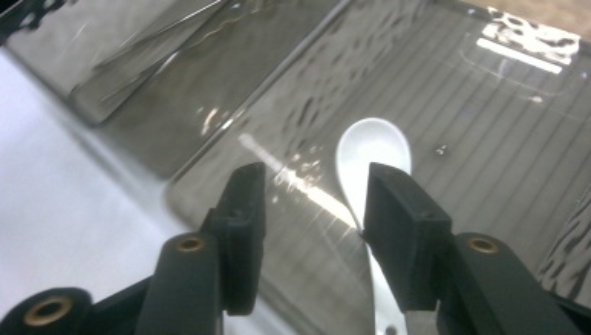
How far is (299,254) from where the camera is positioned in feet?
0.66

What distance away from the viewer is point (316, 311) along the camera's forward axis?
0.606ft

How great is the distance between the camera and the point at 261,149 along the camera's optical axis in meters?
0.24

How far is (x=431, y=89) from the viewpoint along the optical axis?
234 millimetres

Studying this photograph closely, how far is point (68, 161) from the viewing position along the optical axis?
26.1 centimetres

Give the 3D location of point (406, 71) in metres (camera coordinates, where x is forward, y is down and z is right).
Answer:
(0.244, -0.070, 0.081)

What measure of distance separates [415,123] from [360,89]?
0.152ft

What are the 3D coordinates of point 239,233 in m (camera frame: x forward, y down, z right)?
(0.072, 0.014, -0.012)

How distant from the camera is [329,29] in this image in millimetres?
272

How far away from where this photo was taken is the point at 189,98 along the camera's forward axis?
267 mm

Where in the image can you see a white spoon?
[372, 156]

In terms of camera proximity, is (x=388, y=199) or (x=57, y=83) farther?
(x=57, y=83)

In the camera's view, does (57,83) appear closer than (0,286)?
No

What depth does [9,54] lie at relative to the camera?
0.743 ft

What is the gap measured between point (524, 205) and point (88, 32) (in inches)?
13.69

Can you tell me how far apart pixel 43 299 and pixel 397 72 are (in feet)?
0.79

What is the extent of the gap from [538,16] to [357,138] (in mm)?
166

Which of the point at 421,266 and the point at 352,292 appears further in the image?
the point at 352,292
